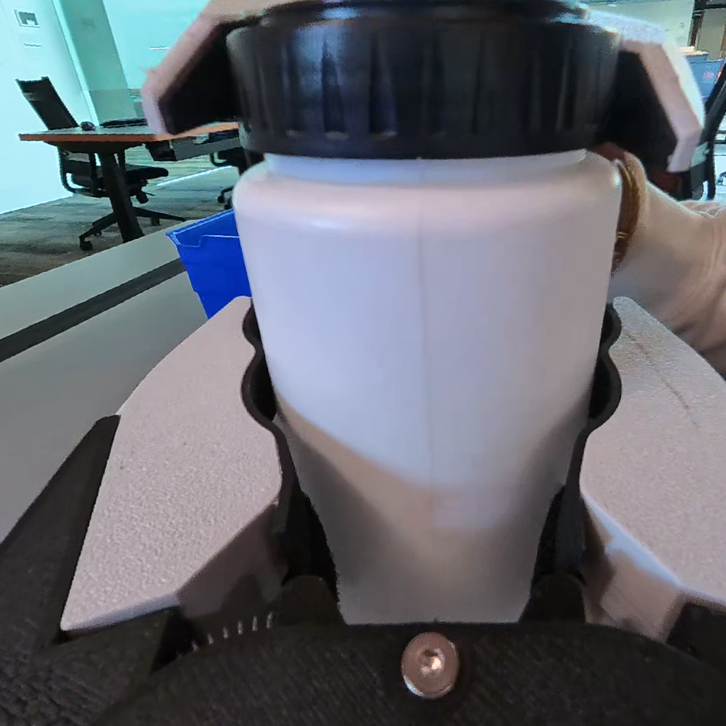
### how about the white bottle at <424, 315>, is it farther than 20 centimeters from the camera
no

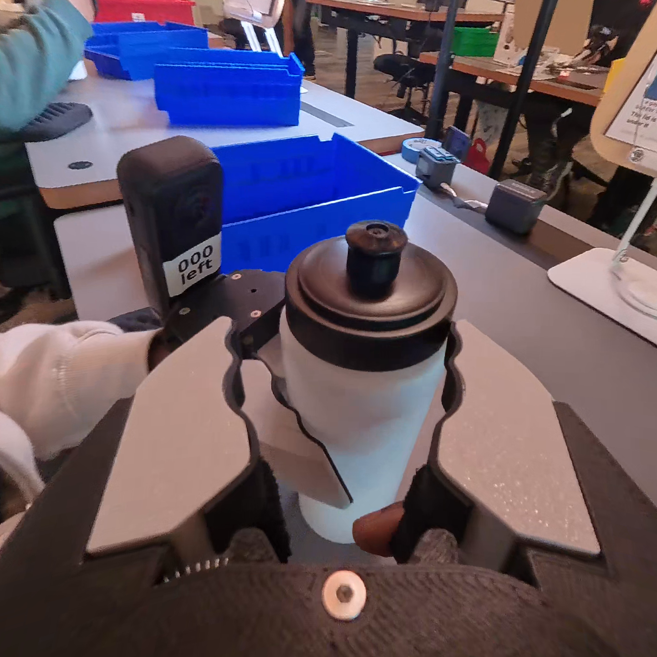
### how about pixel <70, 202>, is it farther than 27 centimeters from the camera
yes

